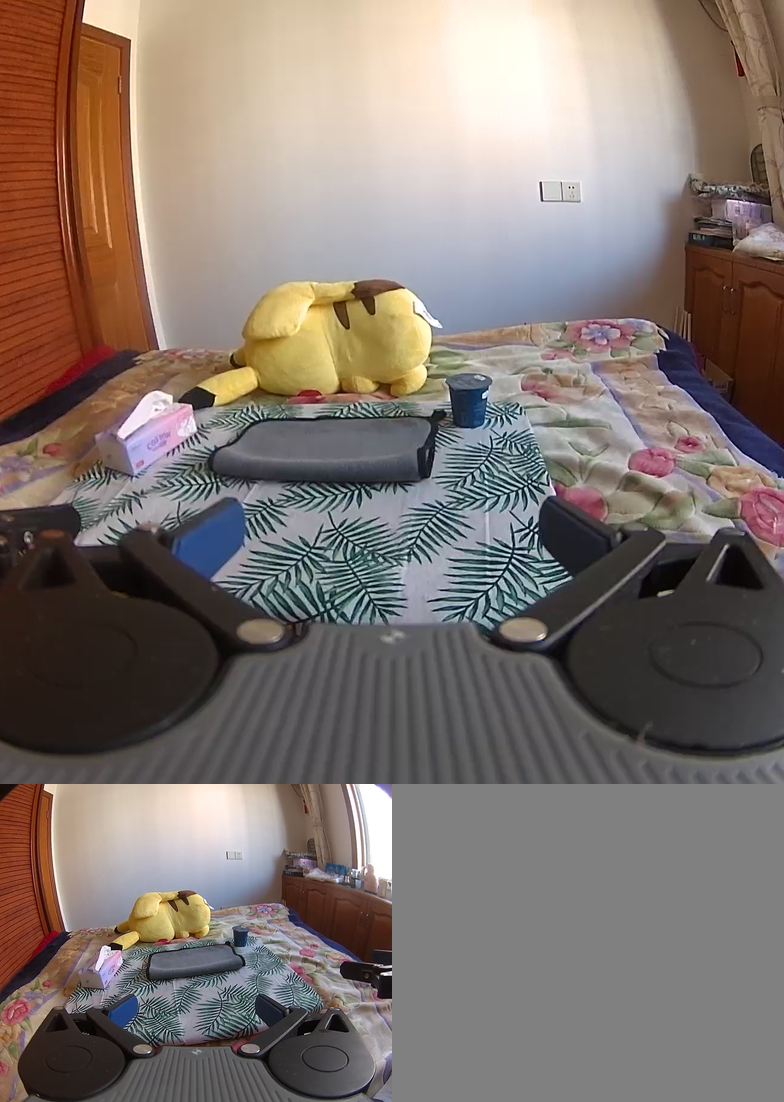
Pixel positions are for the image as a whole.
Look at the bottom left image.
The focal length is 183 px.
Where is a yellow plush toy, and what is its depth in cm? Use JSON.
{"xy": [169, 917], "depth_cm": 80.9}
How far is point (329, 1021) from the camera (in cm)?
7.2
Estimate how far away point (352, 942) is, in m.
1.02
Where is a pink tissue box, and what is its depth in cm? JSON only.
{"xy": [102, 967], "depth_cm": 48.3}
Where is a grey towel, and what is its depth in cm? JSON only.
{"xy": [193, 961], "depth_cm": 57.8}
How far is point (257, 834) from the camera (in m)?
1.57
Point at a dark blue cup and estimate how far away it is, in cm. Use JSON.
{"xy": [240, 936], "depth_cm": 67.0}
